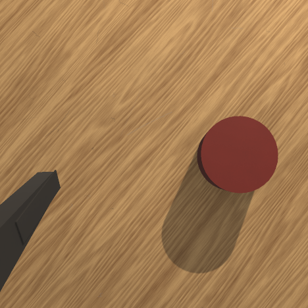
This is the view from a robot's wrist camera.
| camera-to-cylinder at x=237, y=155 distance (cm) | 18 |
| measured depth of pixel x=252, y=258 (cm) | 20 |
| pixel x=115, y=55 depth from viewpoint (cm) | 21 |
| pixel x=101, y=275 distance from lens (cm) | 20 |
